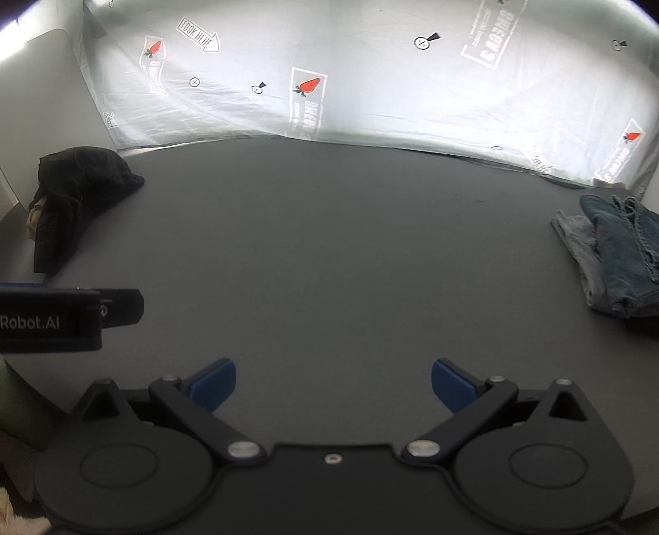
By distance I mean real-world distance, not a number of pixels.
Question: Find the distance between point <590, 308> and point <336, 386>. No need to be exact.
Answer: 429 millimeters

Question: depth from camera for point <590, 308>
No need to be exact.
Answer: 380 millimeters

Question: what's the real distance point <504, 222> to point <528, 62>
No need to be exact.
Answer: 373 millimeters

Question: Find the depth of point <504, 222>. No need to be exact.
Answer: 508 millimeters

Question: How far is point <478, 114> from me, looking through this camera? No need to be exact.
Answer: 562 millimeters

